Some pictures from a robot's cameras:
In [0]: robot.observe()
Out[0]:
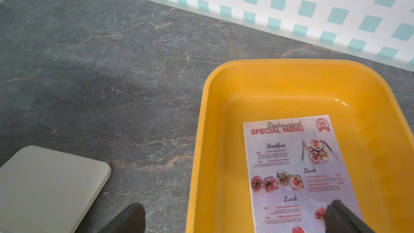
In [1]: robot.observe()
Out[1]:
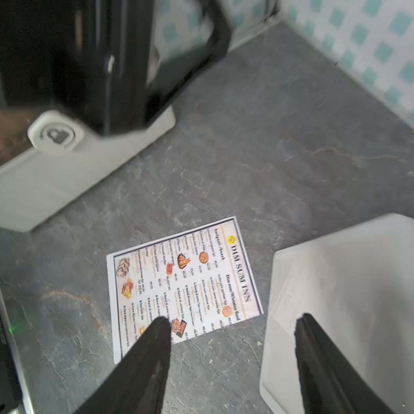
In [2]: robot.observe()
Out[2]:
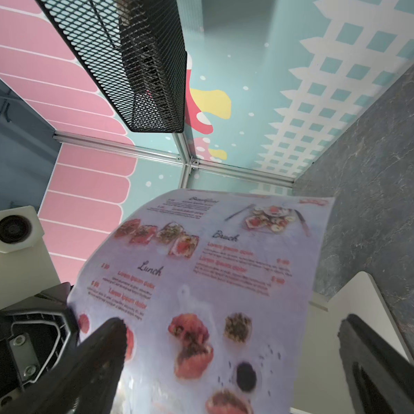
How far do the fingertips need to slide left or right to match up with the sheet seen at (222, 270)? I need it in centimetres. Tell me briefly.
0.6 centimetres to the left, roughly.

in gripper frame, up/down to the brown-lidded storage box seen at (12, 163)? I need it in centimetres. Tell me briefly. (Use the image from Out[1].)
Looks like 0.3 centimetres up.

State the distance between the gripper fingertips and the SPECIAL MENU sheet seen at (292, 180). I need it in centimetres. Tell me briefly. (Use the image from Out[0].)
About 19.7 centimetres straight-line.

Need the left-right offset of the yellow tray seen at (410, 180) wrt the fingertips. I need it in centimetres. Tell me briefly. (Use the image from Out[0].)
Looks like 20.4 centimetres to the right.

